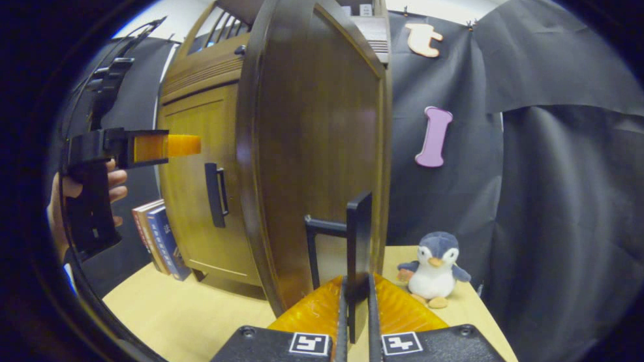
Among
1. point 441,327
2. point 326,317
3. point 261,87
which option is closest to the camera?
point 441,327

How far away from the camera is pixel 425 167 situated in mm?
786

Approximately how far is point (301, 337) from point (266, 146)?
11.3 cm

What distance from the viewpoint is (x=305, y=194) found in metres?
0.153

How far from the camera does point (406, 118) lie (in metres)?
0.765

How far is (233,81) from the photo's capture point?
34.2cm

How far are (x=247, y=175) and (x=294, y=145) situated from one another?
0.135 ft

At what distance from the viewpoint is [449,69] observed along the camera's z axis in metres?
0.673

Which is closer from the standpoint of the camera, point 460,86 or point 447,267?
point 447,267

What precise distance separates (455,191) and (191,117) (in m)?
0.967

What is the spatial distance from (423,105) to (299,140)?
79.7 centimetres

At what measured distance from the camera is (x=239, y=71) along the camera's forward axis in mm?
335

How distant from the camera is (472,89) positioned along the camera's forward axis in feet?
2.188

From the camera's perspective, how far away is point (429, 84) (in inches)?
28.09

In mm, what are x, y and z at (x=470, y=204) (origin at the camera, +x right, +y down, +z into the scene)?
(652, 110, 757)

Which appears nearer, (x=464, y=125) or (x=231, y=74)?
(x=231, y=74)

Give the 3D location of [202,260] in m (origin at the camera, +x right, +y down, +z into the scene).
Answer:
(-0.315, 0.217, 0.439)

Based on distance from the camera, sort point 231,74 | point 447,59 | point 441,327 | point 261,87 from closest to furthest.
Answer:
point 441,327 < point 261,87 < point 231,74 < point 447,59

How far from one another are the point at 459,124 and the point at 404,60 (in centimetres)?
39.4

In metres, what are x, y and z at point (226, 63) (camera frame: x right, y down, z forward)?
(-0.205, -0.272, 0.334)

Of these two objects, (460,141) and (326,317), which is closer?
(326,317)

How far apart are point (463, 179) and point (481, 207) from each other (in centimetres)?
18.0

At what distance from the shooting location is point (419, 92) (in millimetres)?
732
